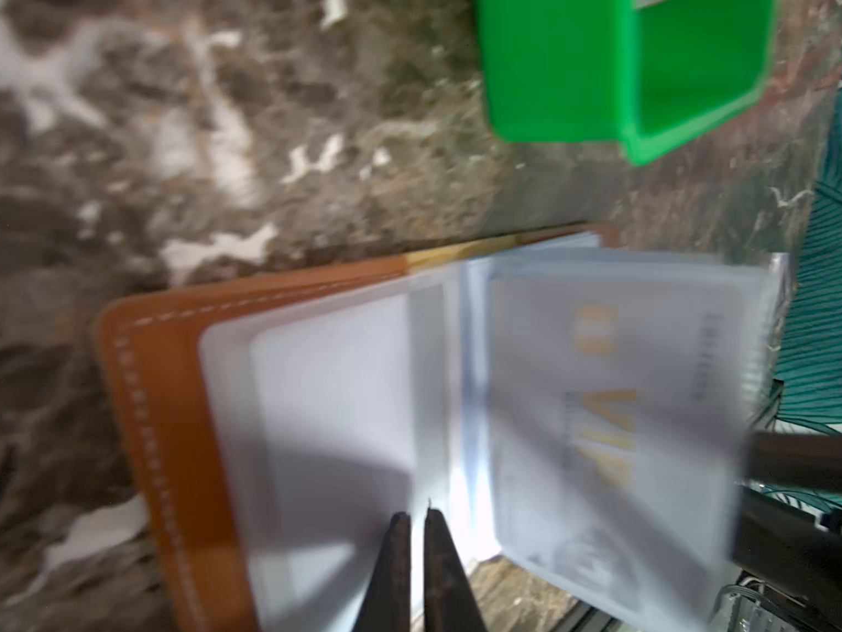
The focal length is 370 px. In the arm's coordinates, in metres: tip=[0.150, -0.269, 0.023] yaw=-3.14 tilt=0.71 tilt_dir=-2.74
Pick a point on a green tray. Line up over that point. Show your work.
Green tray: pixel (555, 85)
Going straight down, the gripper lands at: (382, 505)
Offset right in the image ≈ 0.028 m
Offset up in the image ≈ 0.098 m
Image right, in the arm's axes = (cos(yaw), sin(yaw)) = (cos(-3.14), sin(-3.14)) = (-1.000, -0.002)
Image up, in the arm's axes = (-sin(yaw), cos(yaw)) = (0.002, -1.000)
Move = offset right · image right + offset up · image up = 0.028 · (-1.000, -0.002) + 0.098 · (0.002, -1.000) = (-0.028, -0.098) m
Target = tip + move = (0.150, -0.269) + (-0.028, -0.098) = (0.122, -0.367) m
Length of the move = √((-0.028)² + (-0.098)²) = 0.102 m
Lined up to begin with (within 0.02 m)? 0.102 ≥ 0.02, so no
